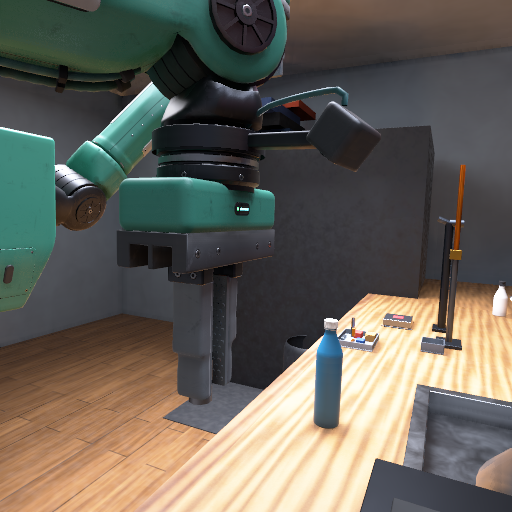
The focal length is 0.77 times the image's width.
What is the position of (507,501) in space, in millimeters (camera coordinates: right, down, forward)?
(276, 270, 437)

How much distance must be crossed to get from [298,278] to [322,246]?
31.3 centimetres

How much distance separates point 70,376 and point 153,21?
3.764 m

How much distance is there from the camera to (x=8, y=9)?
0.167 metres

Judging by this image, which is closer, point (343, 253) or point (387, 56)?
point (343, 253)

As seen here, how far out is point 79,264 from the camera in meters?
4.892

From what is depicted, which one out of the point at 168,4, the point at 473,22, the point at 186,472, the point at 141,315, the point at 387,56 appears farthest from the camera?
the point at 141,315

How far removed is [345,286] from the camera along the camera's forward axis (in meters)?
2.912

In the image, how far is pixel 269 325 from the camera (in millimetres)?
3199

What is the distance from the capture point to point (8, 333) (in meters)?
4.142

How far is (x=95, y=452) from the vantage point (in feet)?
7.736

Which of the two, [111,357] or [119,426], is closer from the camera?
[119,426]

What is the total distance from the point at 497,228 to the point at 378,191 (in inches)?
62.17

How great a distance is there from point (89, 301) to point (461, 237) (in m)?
4.329

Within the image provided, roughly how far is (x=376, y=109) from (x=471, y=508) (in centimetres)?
404.8

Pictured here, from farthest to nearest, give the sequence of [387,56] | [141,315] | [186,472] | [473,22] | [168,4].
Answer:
[141,315], [387,56], [473,22], [186,472], [168,4]

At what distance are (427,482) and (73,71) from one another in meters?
0.532

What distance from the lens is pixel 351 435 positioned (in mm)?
968

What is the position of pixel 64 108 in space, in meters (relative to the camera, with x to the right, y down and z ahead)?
(-2.188, -1.685, 4.547)

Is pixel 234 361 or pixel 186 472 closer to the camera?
pixel 186 472

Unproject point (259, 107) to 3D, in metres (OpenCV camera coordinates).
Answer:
(0.002, -0.084, 0.225)

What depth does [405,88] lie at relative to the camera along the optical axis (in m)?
3.829

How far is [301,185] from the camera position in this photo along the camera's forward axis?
2996 mm
